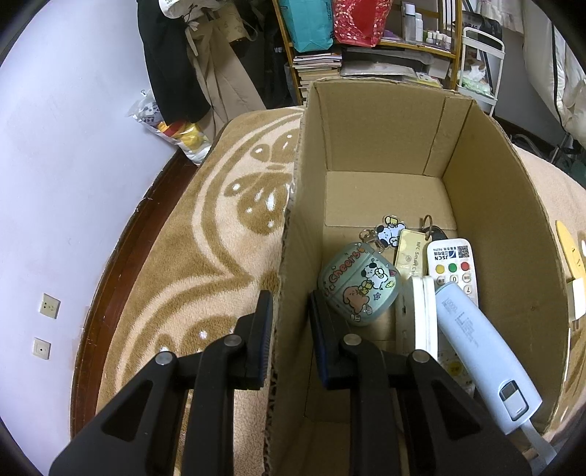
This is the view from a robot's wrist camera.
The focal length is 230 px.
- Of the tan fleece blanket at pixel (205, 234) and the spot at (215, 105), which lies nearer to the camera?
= tan fleece blanket at pixel (205, 234)
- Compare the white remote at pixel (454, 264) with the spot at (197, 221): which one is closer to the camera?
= white remote at pixel (454, 264)
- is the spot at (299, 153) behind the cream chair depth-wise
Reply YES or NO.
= Not in view
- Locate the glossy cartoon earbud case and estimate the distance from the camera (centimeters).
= (357, 282), 14.8 centimetres
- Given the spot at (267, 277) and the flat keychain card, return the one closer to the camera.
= flat keychain card
